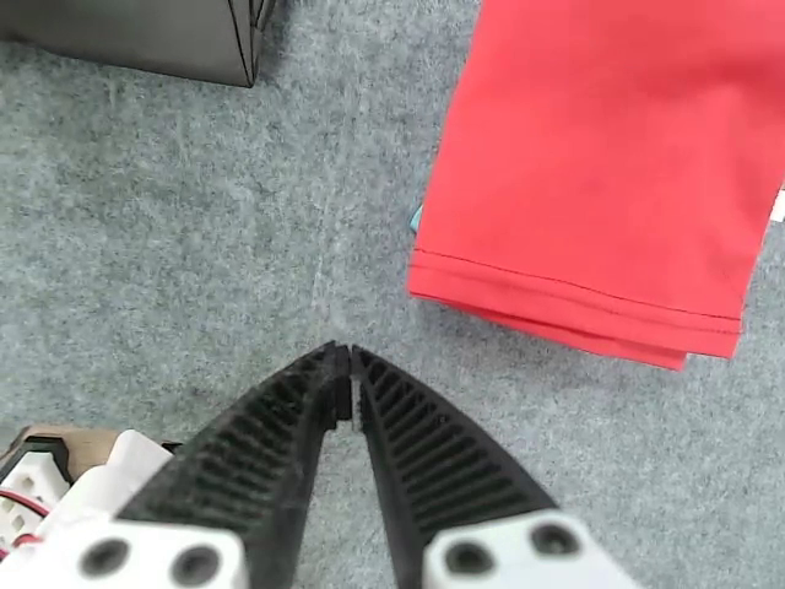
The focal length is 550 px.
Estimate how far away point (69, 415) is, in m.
0.245
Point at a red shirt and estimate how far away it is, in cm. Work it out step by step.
Position in the image: (601, 160)
Edges: (449, 111), (775, 200)
Span in the image = √((775 − 449)² + (200 − 111)²) = 338 px
True span ≈ 14.5 cm
Distance = focal length × true span / span in the image = 550 × 14.5 / 338 = 23.6 cm
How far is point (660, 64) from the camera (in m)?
0.228
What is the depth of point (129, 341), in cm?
24.8
